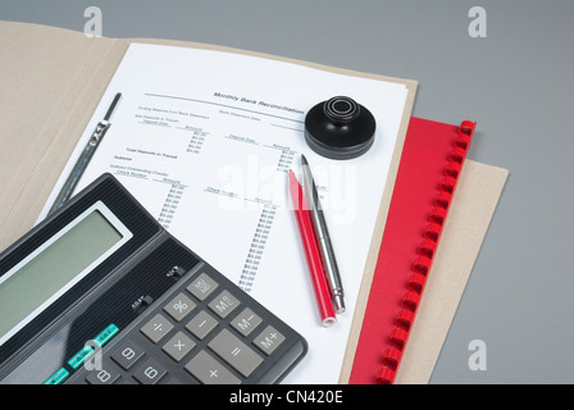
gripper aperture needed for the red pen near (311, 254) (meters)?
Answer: 0.010m
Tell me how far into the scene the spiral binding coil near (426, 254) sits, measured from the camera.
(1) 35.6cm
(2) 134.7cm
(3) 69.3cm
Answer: (3)
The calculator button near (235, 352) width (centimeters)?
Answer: 1.5cm
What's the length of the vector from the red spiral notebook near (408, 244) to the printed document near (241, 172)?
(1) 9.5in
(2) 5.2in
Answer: (2)
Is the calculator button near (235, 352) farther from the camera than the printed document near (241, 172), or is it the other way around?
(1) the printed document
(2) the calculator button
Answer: (1)
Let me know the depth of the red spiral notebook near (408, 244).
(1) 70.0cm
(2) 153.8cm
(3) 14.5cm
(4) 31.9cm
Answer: (1)
